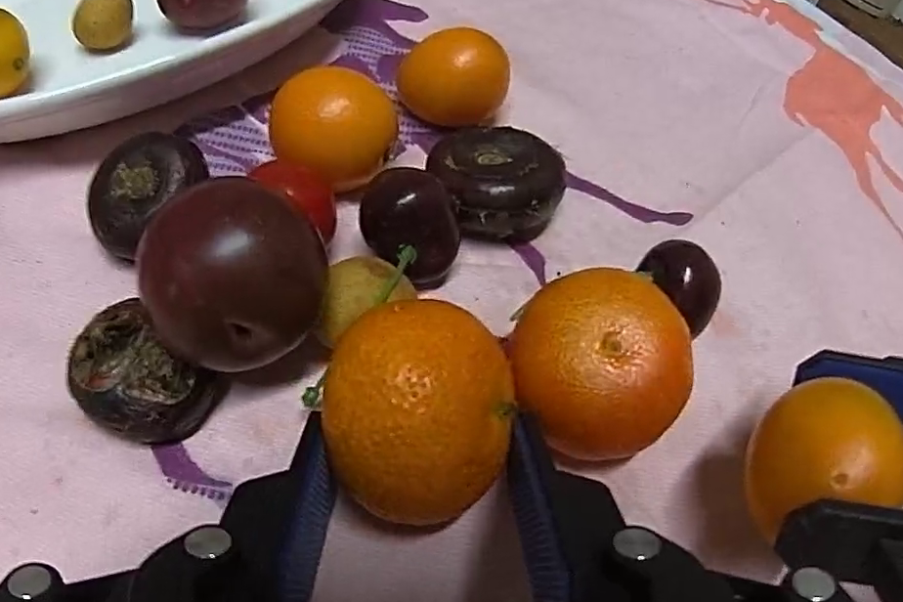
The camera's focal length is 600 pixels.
Moving the big dark plum over to the orange @ (416, 409) requires a horizontal shift in the frame to the right.
In this shot, the vertical image direction of the orange @ (416, 409) with respect to the big dark plum is down.
